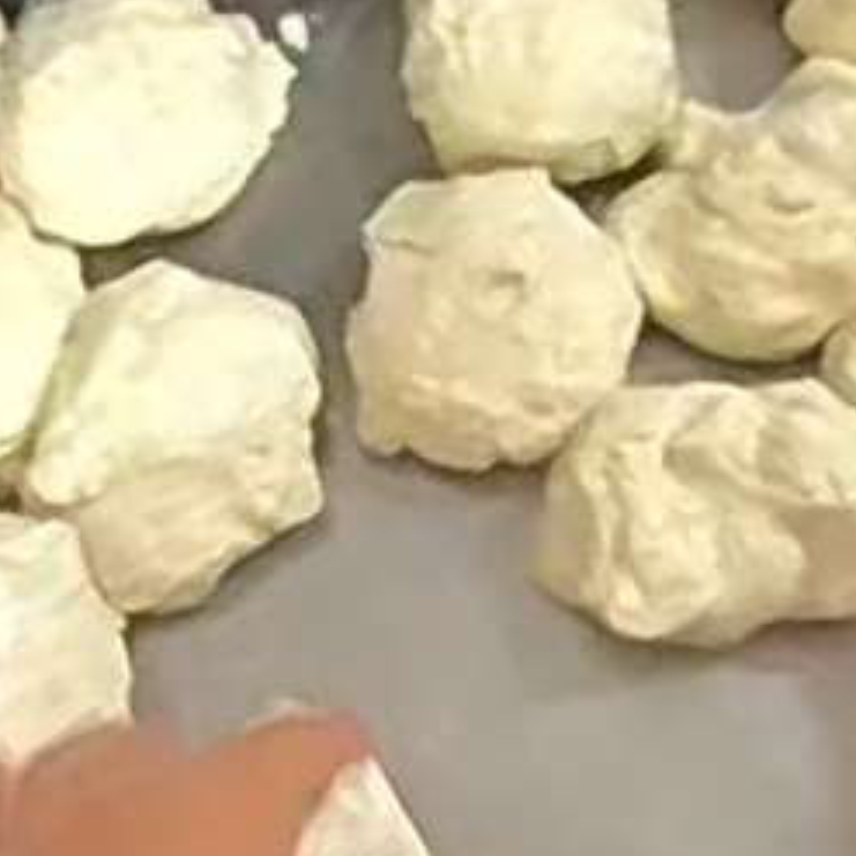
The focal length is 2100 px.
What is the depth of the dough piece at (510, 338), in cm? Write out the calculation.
Endpoints: (487, 171), (487, 470)
Physical span ≈ 7.1 cm
Apparent span = 470 - 171 = 299 px
Distance = focal length · physical span / apparent span = 2100 · 7.1 / 299 = 49.9 cm
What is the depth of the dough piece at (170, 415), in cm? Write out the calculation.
Endpoints: (165, 260), (165, 615)
Physical span ≈ 8.4 cm
Apparent span = 615 - 260 = 355 px
Distance = focal length · physical span / apparent span = 2100 · 8.4 / 355 = 49.7 cm
